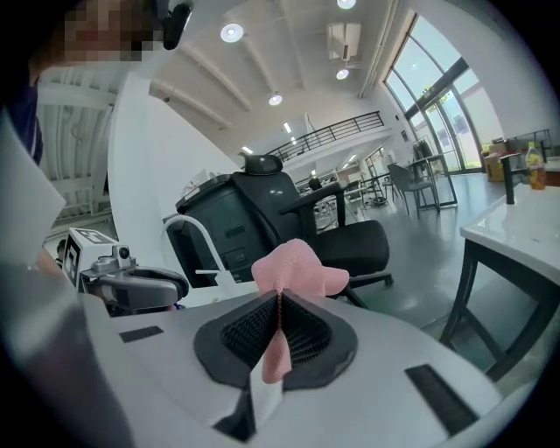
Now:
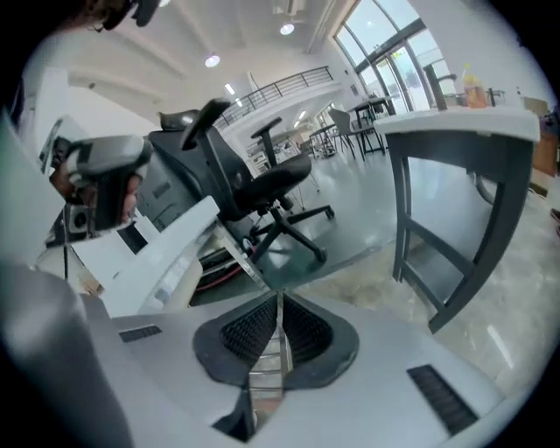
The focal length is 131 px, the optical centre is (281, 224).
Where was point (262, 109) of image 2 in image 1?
[316, 150]
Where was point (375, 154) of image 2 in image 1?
[430, 212]
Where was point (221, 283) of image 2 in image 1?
hidden
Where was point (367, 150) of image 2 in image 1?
[422, 205]
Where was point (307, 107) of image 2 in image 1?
[358, 151]
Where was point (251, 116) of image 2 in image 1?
[306, 156]
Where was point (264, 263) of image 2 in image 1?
hidden
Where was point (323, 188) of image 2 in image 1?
hidden
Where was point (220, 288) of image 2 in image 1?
hidden
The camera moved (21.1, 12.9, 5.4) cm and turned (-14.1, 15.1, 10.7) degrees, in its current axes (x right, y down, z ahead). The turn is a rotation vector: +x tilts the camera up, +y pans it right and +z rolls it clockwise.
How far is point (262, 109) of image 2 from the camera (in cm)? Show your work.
Same point in image 1: (316, 150)
Lens distortion: too large to triangulate
Depth ~ 389.5 cm
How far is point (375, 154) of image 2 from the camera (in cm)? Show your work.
Same point in image 1: (430, 212)
Lens distortion: too large to triangulate
Depth ~ 150.0 cm
